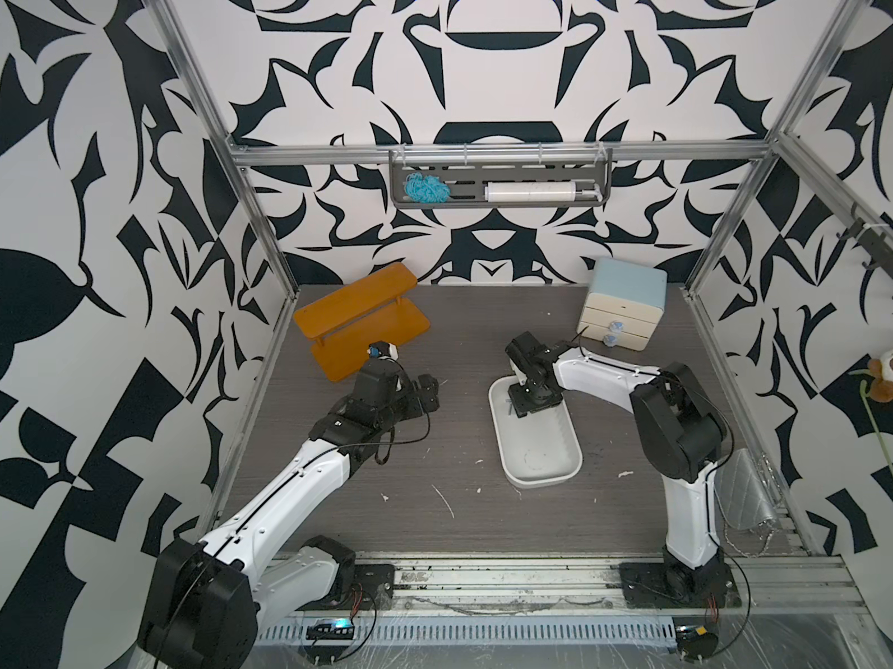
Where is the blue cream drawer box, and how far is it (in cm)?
(624, 302), 98.6 cm
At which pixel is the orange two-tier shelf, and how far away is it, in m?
(345, 324), 0.961 m
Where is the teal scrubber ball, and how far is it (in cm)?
(419, 186), 92.1 cm
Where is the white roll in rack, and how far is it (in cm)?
(494, 191), 91.7 cm
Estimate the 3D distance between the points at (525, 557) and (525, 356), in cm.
37.7
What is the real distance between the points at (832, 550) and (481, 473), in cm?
67.4
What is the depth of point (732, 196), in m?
1.034
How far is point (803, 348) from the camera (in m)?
0.866
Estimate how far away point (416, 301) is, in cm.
117.1
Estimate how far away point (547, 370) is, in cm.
72.8
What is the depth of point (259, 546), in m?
0.434
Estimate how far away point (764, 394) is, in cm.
98.4
